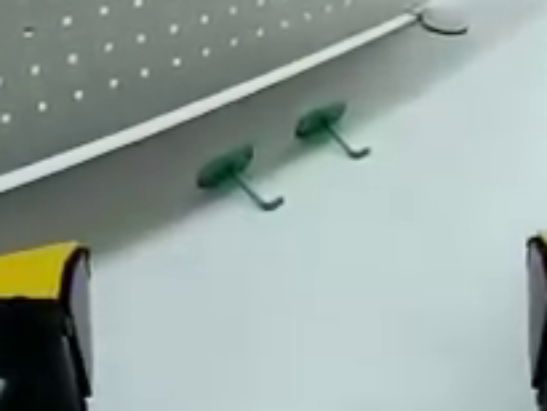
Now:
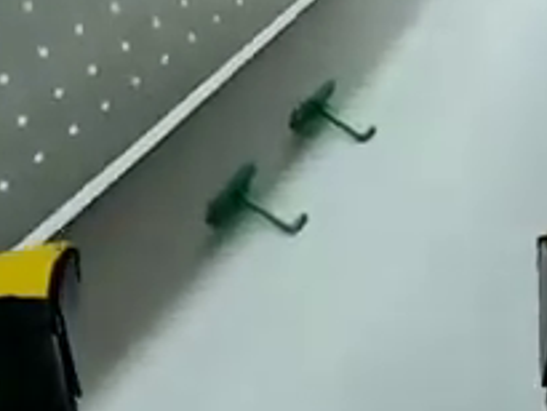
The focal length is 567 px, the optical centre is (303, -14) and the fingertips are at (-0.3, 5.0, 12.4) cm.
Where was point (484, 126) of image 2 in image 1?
[469, 168]
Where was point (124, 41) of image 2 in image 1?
[172, 24]
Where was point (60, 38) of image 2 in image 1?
[120, 6]
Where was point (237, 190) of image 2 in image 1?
[231, 166]
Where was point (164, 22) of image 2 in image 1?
[212, 21]
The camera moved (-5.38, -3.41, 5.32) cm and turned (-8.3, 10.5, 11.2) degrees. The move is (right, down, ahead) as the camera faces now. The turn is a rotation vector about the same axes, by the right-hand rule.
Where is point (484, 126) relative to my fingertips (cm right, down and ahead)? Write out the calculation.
In image 1: (469, 168)
Lens distortion: significant, but it mostly cancels in the depth
Without the rotation = (469, 168) rotated by (8.3, -10.5, -11.2) degrees = (380, 53)
Shift in x = 380 - 484 = -104 px
Pixels from centre = 380 - 303 = 77 px
Depth = (focal length * move right - pixels from centre * move ahead) / shift = (567 * (-5.38) - 77 * 5.32) / (-104) = (-3050.46 - 409.64) / (-104) = -3460.1 / (-104) = 33.3 cm
Right of the camera ~ 11.3 cm
Down from the camera ~ 8.7 cm
Offset = (right, down, depth) - fingertips = (11.3, 8.7, 33.3) - (-0.3, 5.0, 12.4) = (11.6, 3.7, 20.9) cm
Would closing now pinch that exact spot? no
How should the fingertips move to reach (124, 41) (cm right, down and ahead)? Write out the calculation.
In image 1: (172, 24)
Lens distortion: too large to triangulate
Estimated depth ~ 30.7 cm
Right of the camera ~ -10.1 cm
Down from the camera ~ 3.1 cm
Offset = (right, down, depth) - fingertips = (-10.1, 3.1, 30.7) - (-0.3, 5.0, 12.4) = (-9.8, -1.9, 18.3) cm
Would closing now pinch that exact spot? no
